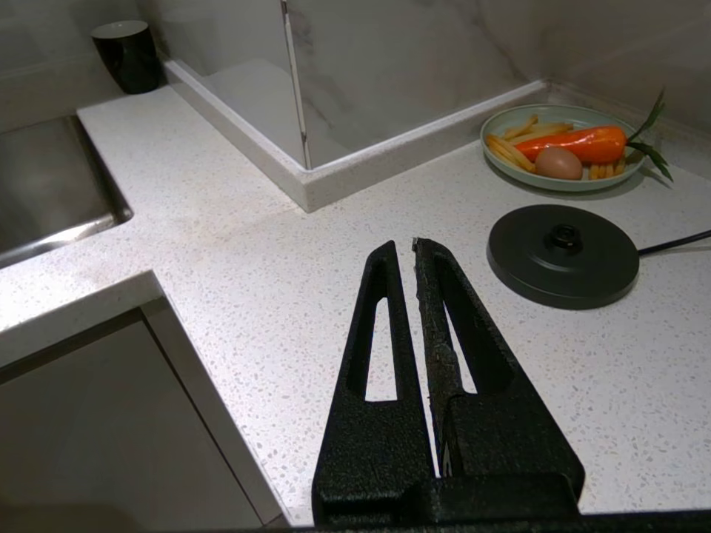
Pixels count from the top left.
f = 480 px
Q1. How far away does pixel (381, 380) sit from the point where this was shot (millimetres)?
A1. 374 mm.

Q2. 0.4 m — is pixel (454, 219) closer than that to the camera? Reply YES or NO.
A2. NO.

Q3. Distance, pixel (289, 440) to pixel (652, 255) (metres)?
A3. 0.379 m.

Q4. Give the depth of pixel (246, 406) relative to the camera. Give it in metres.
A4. 0.369 m.

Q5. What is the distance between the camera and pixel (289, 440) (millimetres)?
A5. 345 mm.

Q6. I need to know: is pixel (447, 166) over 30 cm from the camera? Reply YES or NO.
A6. YES.

